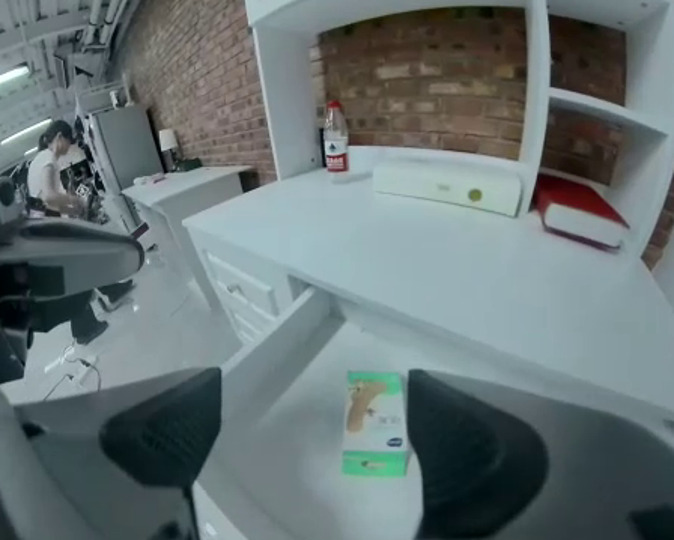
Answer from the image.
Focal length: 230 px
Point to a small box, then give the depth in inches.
(x=375, y=424), 9.4 in
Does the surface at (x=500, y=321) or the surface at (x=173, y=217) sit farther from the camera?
The surface at (x=173, y=217)
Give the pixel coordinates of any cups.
No cups in view, so I can't say.
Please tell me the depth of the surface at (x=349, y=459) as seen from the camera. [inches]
8.4 in
